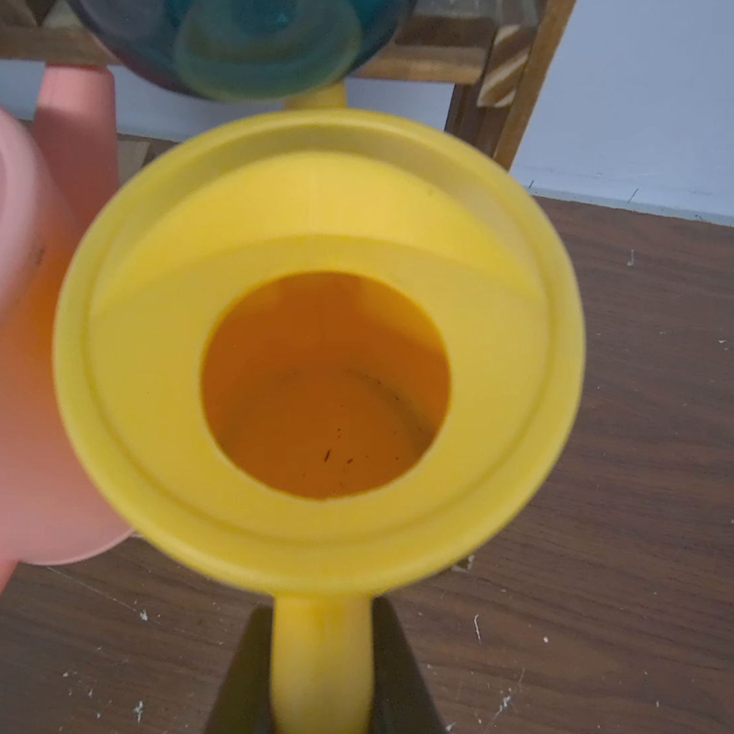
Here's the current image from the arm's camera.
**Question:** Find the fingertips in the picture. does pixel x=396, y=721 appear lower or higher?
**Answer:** Pixel x=396, y=721 is lower in the picture.

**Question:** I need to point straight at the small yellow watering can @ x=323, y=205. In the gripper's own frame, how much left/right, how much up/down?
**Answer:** The gripper should go 0.2 cm to the right and 7.6 cm up.

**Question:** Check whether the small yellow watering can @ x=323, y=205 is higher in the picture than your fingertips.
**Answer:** Yes.

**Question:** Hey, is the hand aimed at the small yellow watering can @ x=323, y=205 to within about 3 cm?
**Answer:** no

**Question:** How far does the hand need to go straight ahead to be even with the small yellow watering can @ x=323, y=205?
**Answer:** 3.0 cm in the pointing direction.

